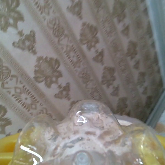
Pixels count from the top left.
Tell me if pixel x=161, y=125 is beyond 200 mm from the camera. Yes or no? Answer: Yes
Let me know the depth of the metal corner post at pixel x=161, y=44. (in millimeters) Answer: 558
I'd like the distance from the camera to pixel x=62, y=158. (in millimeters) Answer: 62
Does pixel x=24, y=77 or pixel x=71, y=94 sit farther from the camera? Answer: pixel x=71, y=94
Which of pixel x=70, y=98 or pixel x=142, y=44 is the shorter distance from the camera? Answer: pixel x=70, y=98
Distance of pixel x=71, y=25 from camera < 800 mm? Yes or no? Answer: Yes
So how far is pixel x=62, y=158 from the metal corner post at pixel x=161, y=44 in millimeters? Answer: 629
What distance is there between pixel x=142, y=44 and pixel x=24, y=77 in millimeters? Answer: 436
